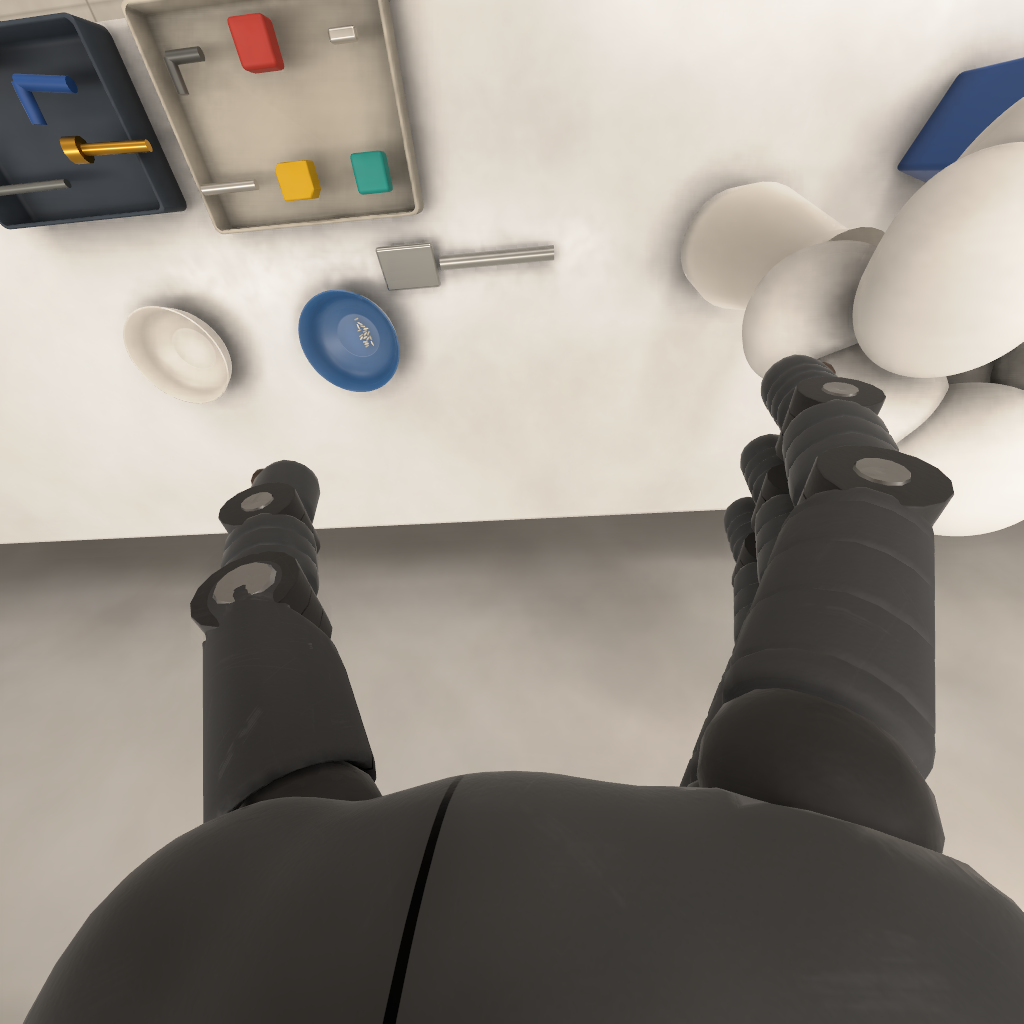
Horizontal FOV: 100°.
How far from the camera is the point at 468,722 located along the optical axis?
28.85 inches

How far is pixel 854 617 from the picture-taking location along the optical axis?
0.046 metres

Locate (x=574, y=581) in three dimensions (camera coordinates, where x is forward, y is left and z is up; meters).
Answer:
(0.963, -0.140, -0.156)

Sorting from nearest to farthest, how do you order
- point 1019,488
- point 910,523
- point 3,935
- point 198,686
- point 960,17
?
point 910,523 → point 1019,488 → point 960,17 → point 3,935 → point 198,686

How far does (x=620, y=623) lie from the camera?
865 mm

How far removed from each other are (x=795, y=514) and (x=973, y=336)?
176mm

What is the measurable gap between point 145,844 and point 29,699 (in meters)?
0.473

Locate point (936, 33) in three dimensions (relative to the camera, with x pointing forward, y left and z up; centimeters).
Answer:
(41.0, -40.6, 45.7)

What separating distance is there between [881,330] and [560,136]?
0.445 meters

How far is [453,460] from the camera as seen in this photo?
720 mm

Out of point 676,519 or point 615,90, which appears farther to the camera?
point 676,519

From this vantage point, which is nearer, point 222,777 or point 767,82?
point 222,777

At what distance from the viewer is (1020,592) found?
84.4cm

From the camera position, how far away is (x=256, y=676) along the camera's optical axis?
0.232ft

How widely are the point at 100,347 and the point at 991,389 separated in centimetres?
94.1

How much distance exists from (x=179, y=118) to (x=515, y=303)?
39.5cm

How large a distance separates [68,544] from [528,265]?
1523 millimetres

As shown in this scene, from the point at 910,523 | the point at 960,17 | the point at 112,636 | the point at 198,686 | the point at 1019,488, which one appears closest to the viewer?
the point at 910,523

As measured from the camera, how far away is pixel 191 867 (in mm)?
37

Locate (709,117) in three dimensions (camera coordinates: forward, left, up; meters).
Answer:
(0.451, -0.207, 0.414)

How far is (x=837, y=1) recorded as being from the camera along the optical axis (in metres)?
0.400

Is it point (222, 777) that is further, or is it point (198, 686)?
point (198, 686)

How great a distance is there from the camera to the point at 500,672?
2.630ft
